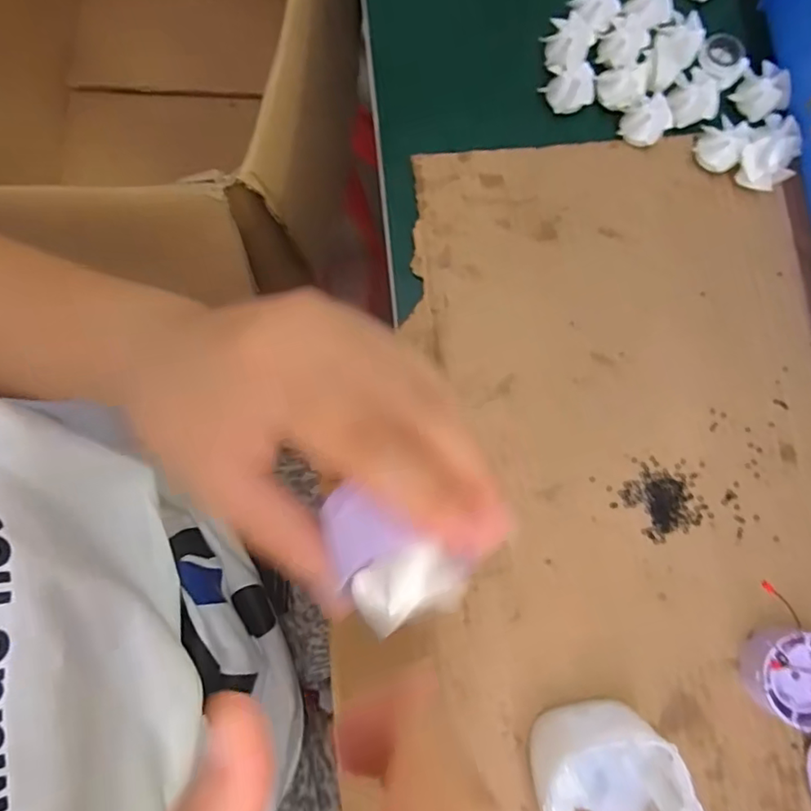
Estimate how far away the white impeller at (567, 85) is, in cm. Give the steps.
Edges: (547, 103), (595, 75)
True size ≈ 3.6 cm
Size in the image = sqrt((595 - 547)^2 + (103 - 75)^2) = 56 px
Focal length ≈ 560 px
Distance from the camera = focal length * true size / size in the image = 560 * 3.6 / 56 = 36.0 cm
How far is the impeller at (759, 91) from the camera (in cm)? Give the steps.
Edges: (737, 112), (789, 74)
True size ≈ 4.1 cm
Size in the image = sqrt((789 - 737)^2 + (112 - 74)^2) = 64 px
Distance from the camera = focal length * true size / size in the image = 560 * 4.1 / 64 = 35.9 cm
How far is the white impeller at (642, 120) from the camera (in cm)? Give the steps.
Edges: (623, 140), (668, 104)
True size ≈ 3.7 cm
Size in the image = sqrt((668 - 623)^2 + (140 - 104)^2) = 58 px
Distance from the camera = focal length * true size / size in the image = 560 * 3.7 / 58 = 35.7 cm
